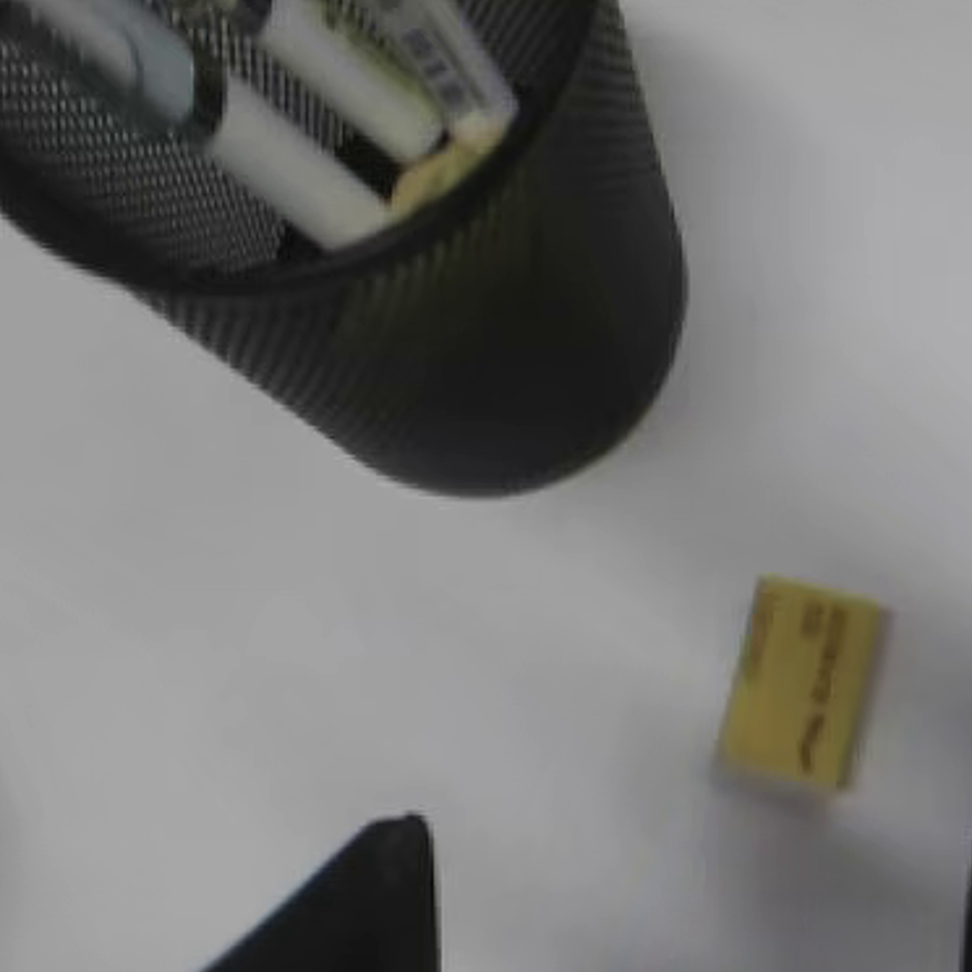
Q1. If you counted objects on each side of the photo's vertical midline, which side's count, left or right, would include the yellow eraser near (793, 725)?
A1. right

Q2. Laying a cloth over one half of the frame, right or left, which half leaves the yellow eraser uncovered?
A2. left

